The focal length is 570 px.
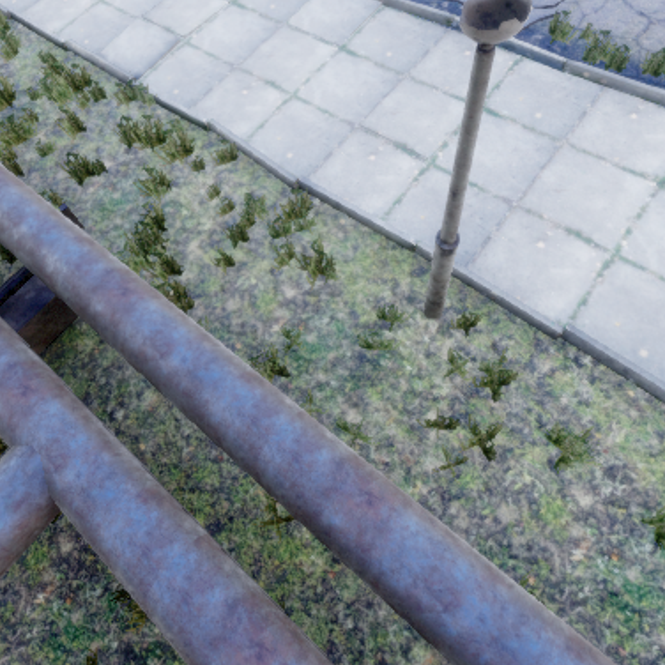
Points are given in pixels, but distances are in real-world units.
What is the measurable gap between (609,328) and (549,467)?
55.0 inches

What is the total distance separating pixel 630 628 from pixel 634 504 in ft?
2.72

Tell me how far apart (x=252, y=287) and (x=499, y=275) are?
95.8 inches

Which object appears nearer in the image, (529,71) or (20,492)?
(20,492)

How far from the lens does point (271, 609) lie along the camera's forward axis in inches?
145

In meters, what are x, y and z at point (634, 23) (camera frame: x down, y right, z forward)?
(-3.78, 3.62, 6.83)

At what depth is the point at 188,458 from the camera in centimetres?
516

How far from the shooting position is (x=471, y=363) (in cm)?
536

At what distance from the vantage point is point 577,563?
15.6 ft

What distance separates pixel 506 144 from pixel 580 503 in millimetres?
3634

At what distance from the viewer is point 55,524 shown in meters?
5.01

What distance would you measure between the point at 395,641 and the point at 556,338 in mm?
2775

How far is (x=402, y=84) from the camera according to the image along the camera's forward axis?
671 cm

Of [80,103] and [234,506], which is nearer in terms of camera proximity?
[234,506]

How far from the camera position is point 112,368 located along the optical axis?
18.1 feet

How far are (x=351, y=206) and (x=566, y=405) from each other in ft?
8.85

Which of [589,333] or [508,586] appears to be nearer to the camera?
[508,586]

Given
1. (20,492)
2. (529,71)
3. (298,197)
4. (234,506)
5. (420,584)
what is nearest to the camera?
(420,584)

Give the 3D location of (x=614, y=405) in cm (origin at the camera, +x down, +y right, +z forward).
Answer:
(54, 229, 516)

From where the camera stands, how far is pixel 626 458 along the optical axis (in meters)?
5.00

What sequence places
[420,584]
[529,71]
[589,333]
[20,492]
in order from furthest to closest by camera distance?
[529,71] → [589,333] → [20,492] → [420,584]

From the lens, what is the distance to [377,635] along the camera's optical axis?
463cm

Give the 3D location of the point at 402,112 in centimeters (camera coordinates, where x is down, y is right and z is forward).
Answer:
(-263, 81, 652)
